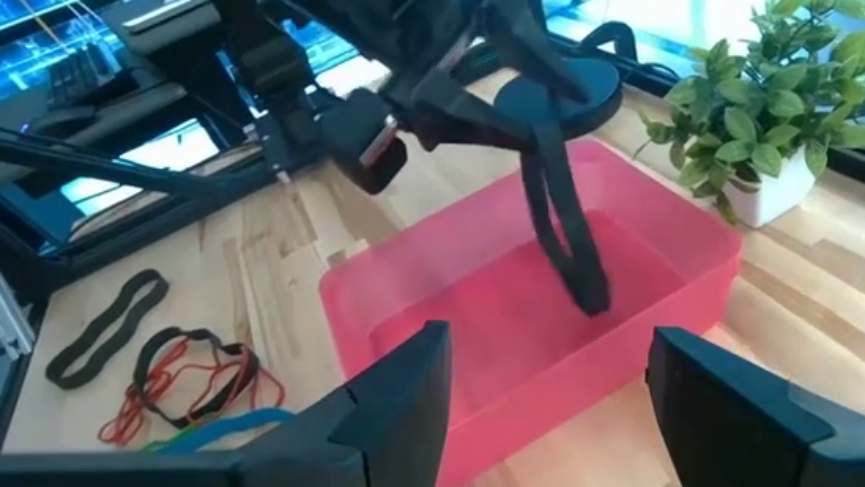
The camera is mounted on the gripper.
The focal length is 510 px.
If we moved the potted plant instead of the camera, which way sideways would it need to go to be horizontally centred in the photo?
Left
The gripper stays where it is. In which sideways direction in the picture should the pink bin at pixel (460, 271) be moved to line up with it?
Right
To reach the pink bin at pixel (460, 271) in this image, which way should the potted plant go vertically?
Down
